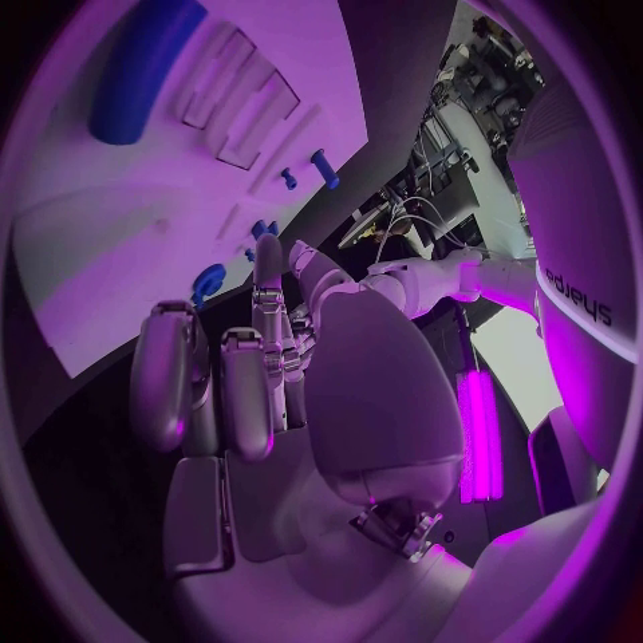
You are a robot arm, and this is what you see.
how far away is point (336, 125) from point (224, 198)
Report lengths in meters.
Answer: 0.153 metres
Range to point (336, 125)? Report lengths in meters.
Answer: 0.172 metres
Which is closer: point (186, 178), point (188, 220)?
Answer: point (186, 178)
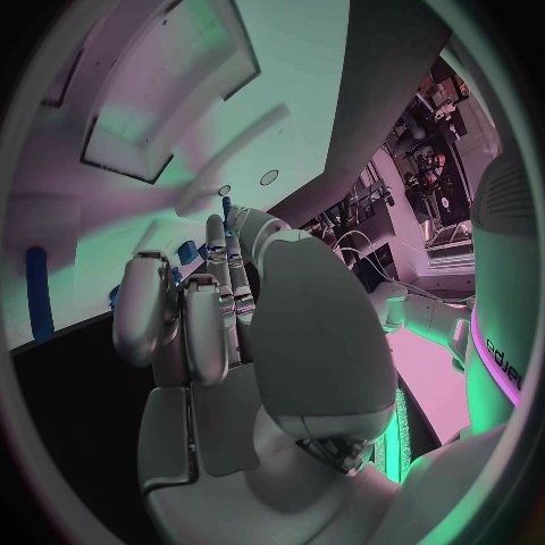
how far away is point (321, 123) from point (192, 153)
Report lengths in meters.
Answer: 0.117 metres
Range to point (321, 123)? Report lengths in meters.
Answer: 0.114 metres
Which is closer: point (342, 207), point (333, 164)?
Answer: point (333, 164)
